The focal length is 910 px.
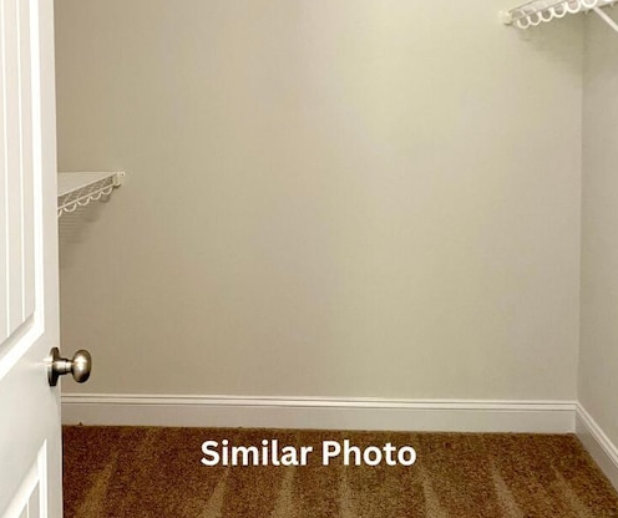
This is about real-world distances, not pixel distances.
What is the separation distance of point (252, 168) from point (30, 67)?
1.80 metres

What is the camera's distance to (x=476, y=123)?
9.35 feet

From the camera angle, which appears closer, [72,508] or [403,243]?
[72,508]

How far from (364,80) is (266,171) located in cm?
42

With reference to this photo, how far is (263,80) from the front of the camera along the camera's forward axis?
2.85 m

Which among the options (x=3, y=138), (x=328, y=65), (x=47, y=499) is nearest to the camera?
(x=3, y=138)

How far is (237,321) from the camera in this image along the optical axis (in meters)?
2.98

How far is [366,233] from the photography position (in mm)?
2914

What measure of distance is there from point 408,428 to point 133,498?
940mm

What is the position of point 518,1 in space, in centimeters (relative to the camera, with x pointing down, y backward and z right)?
(-79, -279, 64)

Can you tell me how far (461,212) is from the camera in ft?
9.51

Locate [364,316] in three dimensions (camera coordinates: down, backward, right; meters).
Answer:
(0.19, -2.96, 0.18)

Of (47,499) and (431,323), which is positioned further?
(431,323)

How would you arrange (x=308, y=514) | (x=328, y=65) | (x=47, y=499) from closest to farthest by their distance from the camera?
1. (x=47, y=499)
2. (x=308, y=514)
3. (x=328, y=65)

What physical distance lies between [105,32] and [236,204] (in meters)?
0.68

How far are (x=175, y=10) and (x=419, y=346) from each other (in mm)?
1321

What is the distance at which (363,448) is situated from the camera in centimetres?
284

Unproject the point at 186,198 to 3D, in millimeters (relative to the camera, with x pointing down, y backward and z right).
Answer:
(-194, -2917, -394)

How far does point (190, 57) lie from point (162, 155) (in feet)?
1.04

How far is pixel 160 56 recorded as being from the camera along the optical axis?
9.34 feet

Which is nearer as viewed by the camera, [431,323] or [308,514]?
[308,514]

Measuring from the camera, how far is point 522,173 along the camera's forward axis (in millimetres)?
2872

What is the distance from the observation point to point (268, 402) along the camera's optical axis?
3.00m
